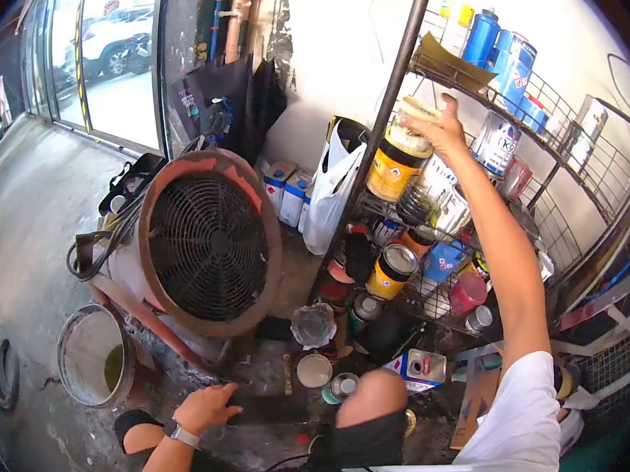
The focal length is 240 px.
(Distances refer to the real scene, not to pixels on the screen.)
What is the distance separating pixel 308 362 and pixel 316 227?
46.9 centimetres

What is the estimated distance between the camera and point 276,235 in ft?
2.532

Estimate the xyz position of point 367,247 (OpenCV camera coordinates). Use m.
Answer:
(0.158, 0.035, 0.719)

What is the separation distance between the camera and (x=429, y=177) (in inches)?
18.04

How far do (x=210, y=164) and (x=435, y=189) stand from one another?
0.543 meters

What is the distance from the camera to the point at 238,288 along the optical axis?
0.615 meters

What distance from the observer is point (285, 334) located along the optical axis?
868 millimetres

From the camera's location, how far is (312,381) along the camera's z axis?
2.408ft

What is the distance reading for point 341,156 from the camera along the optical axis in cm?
52.2

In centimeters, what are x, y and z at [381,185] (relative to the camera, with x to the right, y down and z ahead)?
(13.9, -10.5, 48.4)

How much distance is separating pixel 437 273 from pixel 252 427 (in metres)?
0.802

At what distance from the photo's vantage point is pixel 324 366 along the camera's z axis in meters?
0.745

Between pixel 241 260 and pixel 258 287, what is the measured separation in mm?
98

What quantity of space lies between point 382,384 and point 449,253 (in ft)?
1.408

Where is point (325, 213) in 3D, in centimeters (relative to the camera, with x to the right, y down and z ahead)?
(2.3, -5.0, 54.6)

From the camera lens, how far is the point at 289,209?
1134 millimetres

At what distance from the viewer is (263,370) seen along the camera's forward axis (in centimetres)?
75.8
